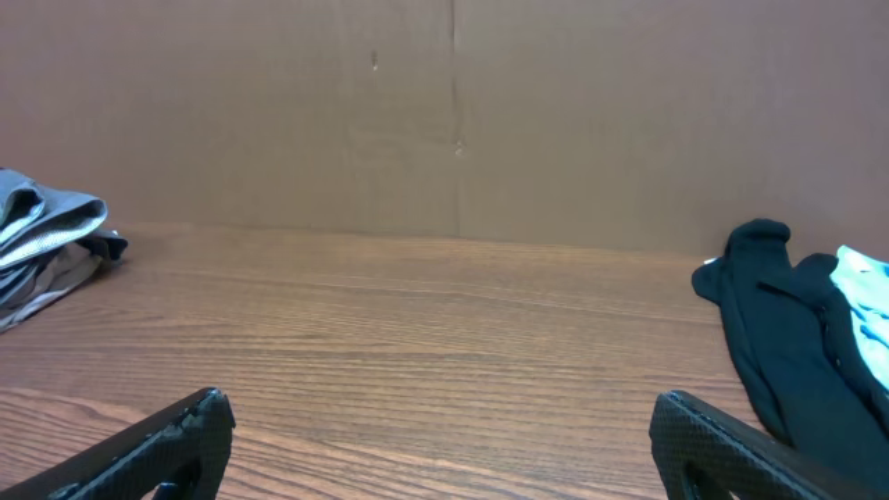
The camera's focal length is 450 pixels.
### How far forward along the gripper's axis does the long black garment at (813, 414) sit relative to the gripper's fingertips?
163 millimetres

### Please tell me if, in the camera image, the end effector must shift up or down to be aimed at the long black garment at (813, 414).
Down

### For alignment with the long black garment at (813, 414), would you move the gripper left or right?
Right

